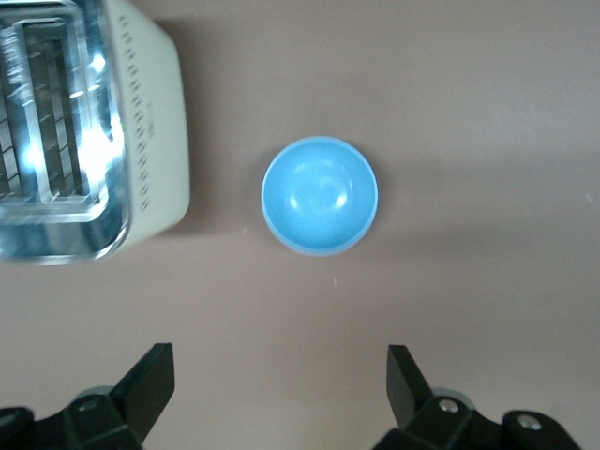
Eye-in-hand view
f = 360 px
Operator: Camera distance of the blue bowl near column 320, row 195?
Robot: 0.456 metres.
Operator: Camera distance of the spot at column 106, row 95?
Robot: 0.291 metres.
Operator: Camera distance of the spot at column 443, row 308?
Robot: 0.495 metres.
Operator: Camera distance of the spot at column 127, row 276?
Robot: 0.503 metres.
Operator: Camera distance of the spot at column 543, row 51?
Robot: 0.433 metres.
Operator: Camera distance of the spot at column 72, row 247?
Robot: 0.314 metres.
